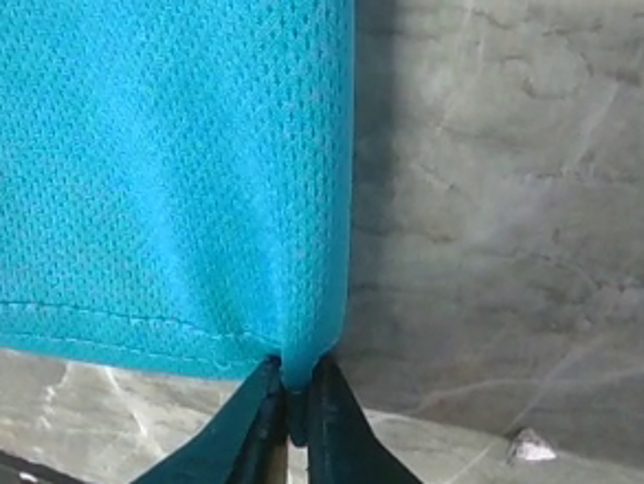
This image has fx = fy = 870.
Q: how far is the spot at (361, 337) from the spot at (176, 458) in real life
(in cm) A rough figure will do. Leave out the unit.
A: 5
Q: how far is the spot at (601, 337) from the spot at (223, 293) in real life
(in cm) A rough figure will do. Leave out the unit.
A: 6
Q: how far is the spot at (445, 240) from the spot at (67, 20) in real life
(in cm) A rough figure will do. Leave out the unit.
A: 6
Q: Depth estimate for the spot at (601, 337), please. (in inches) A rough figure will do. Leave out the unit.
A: 5
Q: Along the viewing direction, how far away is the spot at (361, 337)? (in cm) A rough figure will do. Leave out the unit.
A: 14
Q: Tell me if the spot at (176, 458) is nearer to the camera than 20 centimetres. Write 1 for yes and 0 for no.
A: 1
